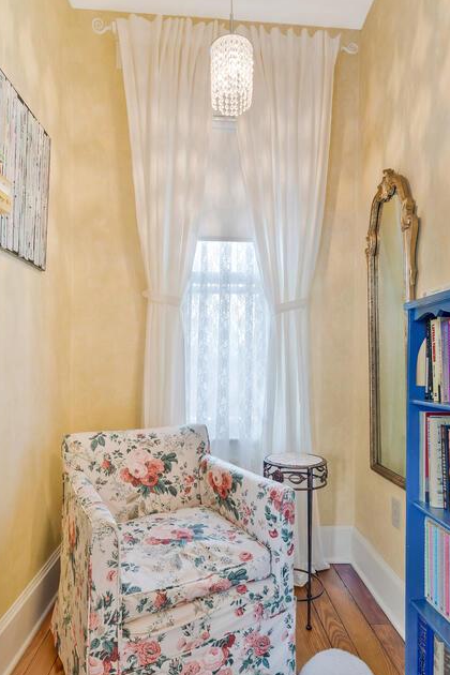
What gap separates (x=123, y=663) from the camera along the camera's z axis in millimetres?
1434

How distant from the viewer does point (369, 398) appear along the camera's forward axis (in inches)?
103

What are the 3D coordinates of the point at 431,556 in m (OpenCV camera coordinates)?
(0.60, 0.64, 1.40)

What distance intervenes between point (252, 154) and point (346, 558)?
2.36 m

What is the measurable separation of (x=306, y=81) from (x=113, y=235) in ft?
4.54

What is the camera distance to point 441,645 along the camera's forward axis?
1356 millimetres

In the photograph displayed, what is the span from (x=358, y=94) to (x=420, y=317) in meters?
2.00

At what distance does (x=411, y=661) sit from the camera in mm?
1468

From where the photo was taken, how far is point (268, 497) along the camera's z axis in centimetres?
182

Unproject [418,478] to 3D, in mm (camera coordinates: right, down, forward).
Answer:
(585, 427, 1469)

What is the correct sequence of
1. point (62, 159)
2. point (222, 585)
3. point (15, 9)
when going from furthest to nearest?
point (62, 159) → point (15, 9) → point (222, 585)

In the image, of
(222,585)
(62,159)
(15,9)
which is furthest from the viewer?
(62,159)

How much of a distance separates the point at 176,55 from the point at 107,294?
1.34 metres

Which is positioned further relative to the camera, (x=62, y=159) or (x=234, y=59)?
(x=62, y=159)

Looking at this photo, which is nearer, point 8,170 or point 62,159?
point 8,170

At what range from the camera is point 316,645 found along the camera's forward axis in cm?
198

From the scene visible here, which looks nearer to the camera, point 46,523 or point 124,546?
point 124,546

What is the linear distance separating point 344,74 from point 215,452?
2.32 m

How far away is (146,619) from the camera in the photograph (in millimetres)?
1481

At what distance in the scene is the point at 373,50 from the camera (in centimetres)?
270

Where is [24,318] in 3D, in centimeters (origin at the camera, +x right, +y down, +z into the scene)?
(-82, -8, 207)

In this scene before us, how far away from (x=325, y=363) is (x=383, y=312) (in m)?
0.58

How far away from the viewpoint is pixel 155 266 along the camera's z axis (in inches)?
107
